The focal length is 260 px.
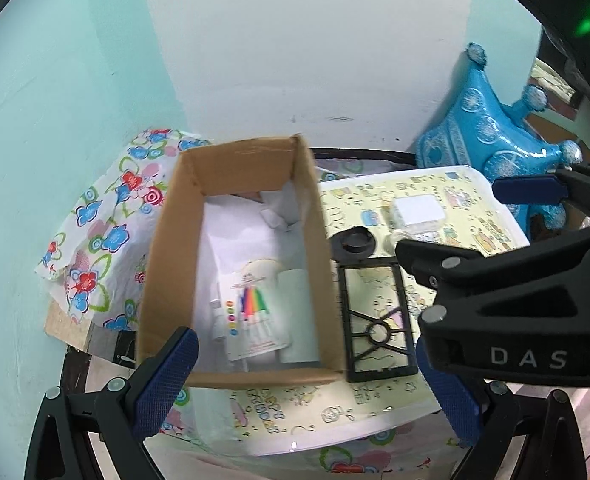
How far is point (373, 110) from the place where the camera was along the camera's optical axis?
63.7cm

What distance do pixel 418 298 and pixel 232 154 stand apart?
0.301 meters

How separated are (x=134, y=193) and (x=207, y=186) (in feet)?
1.256

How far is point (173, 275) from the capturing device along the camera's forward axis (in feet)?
0.719

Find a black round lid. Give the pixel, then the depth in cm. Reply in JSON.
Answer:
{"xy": [356, 243], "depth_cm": 37.3}

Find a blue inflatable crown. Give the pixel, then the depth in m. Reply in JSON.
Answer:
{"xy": [494, 135], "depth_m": 0.397}

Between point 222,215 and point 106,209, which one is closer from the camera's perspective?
point 222,215

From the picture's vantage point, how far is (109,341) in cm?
42.0

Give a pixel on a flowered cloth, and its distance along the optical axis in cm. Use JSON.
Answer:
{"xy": [103, 229], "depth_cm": 48.6}

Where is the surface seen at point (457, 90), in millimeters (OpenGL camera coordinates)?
(433, 411, -521)

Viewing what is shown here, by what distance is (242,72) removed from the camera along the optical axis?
56.6 centimetres

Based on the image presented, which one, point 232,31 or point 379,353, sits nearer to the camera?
point 379,353

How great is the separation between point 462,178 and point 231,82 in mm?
604

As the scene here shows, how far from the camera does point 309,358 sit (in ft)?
0.814

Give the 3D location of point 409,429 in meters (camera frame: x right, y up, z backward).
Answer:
(0.226, -0.377, -0.385)

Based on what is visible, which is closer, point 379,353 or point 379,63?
point 379,353

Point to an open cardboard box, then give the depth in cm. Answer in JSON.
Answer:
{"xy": [235, 263], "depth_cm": 35.1}

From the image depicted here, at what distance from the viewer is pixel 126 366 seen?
45.5 centimetres

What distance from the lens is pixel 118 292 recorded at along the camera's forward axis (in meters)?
0.459

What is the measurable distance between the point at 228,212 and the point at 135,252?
321 millimetres

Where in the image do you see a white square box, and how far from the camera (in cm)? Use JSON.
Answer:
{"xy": [418, 211], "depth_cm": 36.5}

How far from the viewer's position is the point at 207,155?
0.270 m

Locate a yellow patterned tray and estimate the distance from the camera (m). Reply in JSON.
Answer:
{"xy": [452, 195], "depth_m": 0.413}
